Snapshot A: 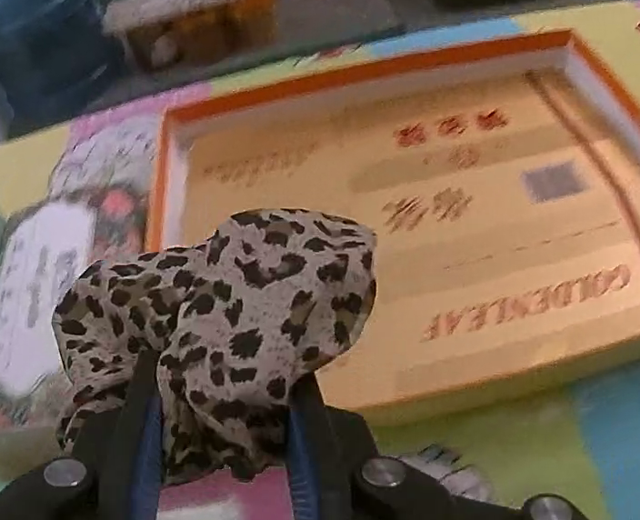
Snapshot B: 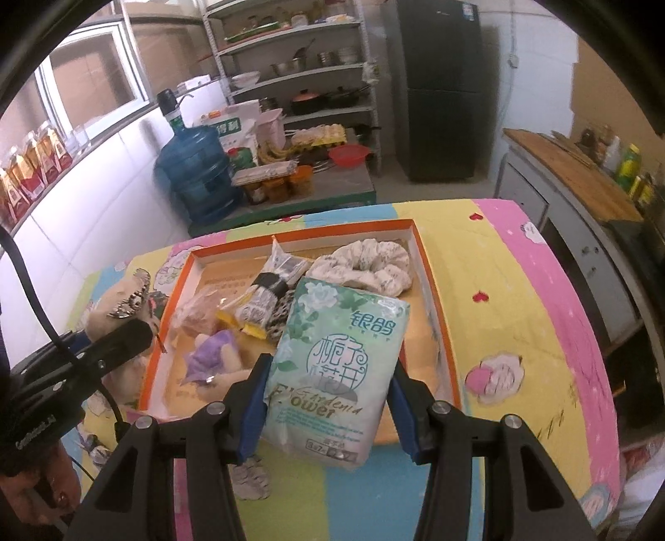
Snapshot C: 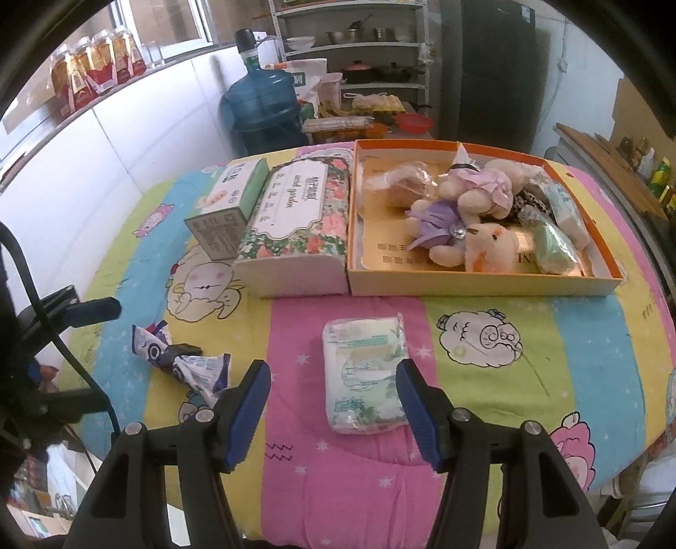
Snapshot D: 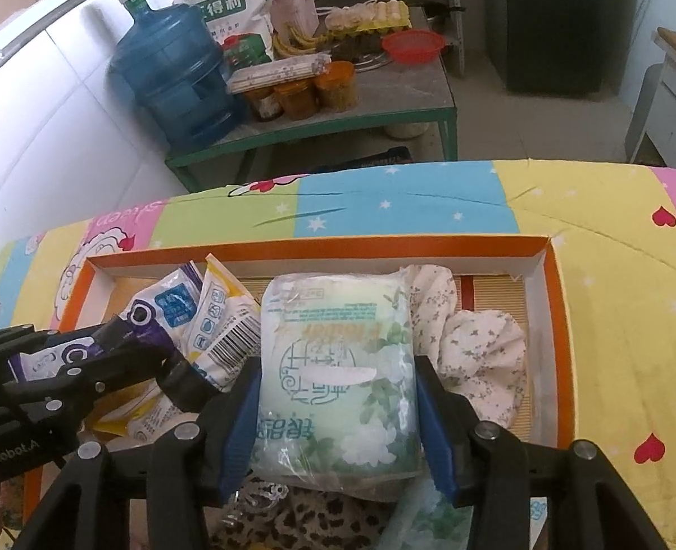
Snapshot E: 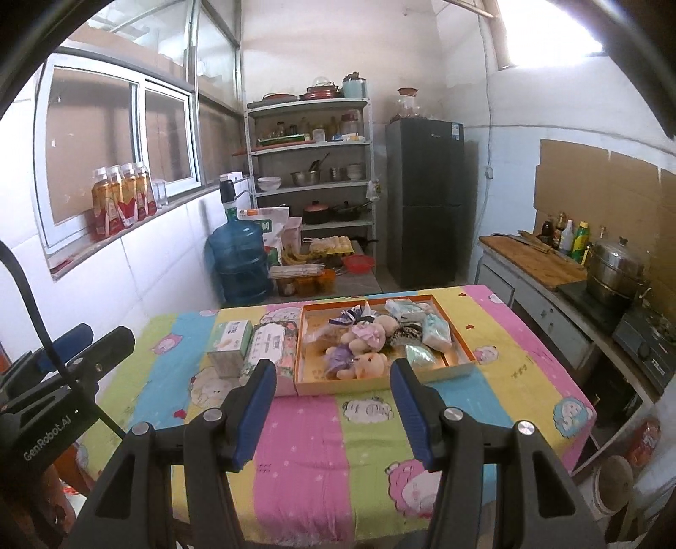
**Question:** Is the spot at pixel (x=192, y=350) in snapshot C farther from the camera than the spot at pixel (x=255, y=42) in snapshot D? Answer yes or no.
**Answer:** No.

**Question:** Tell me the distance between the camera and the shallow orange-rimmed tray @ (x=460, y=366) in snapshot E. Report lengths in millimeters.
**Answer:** 379 millimeters.

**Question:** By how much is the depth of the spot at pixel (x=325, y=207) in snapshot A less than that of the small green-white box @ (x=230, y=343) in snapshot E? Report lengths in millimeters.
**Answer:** 99 millimeters.

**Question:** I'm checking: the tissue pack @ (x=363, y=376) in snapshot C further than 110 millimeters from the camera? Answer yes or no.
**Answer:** Yes.

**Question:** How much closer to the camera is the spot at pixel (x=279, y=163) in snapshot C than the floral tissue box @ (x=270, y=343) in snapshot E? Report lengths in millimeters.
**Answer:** 63 millimeters.

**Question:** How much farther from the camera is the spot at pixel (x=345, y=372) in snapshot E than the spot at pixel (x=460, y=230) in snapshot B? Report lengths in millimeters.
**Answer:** 106 millimeters.

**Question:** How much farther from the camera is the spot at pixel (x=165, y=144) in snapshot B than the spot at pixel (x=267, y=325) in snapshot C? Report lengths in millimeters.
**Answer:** 576 millimeters.

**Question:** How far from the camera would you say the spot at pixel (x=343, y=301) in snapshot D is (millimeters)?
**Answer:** 119 millimeters.

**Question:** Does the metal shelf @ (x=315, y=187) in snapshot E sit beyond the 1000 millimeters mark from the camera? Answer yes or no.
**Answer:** Yes.

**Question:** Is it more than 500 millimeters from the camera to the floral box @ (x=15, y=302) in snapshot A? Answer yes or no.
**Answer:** No.

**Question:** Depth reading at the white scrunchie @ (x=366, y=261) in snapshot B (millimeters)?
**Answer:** 261 millimeters.

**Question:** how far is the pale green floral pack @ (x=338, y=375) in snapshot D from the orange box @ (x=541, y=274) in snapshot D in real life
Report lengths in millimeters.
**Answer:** 101 millimeters.

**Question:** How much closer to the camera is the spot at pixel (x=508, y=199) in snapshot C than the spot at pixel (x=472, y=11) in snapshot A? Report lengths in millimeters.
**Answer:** 1721 millimeters.

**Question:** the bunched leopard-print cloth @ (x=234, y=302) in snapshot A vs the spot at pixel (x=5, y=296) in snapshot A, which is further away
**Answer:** The spot at pixel (x=5, y=296) in snapshot A.

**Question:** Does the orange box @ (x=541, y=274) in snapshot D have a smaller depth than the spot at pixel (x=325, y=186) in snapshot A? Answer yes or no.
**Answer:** Yes.

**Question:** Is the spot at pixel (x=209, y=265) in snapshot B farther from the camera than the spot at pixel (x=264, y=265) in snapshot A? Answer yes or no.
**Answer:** Yes.

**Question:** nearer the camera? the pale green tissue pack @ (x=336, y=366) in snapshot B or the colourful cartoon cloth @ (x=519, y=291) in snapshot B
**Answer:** The pale green tissue pack.

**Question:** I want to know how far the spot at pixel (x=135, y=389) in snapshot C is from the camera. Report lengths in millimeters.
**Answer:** 193 millimeters.

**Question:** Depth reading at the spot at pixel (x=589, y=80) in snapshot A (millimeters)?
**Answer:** 341 millimeters.

